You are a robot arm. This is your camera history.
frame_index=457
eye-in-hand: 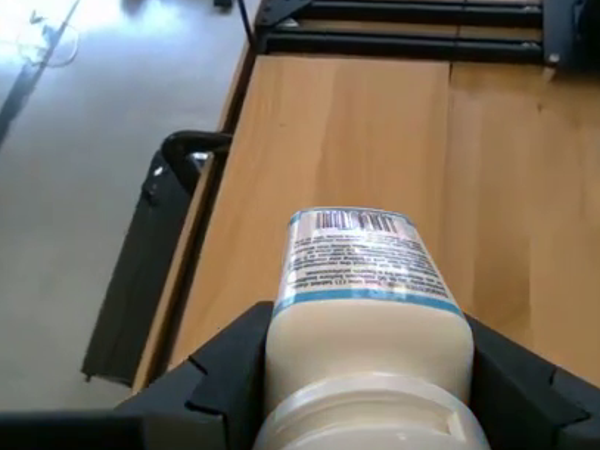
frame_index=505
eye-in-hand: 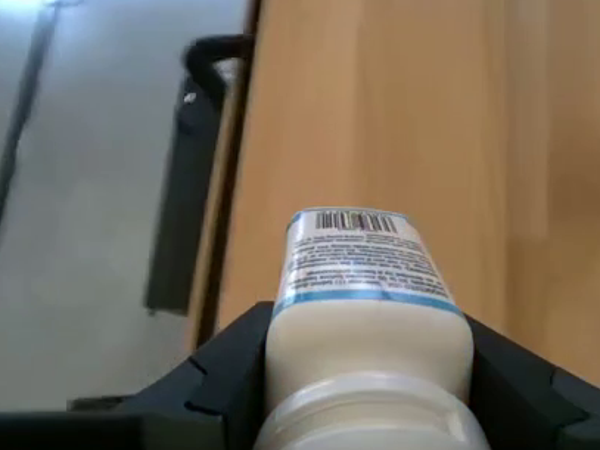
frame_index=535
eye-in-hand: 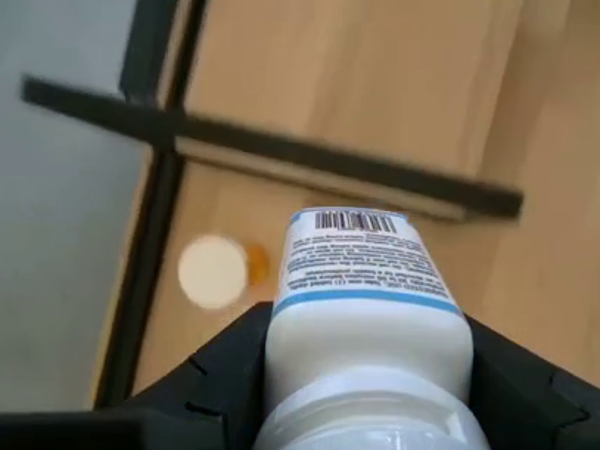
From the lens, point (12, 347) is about 1.3 m away.
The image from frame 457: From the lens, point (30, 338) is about 1.3 m away.
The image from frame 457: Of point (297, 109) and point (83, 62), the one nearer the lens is point (297, 109).
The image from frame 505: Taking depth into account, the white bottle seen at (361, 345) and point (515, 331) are 0.3 m apart.
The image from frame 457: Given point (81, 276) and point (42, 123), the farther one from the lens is point (42, 123).
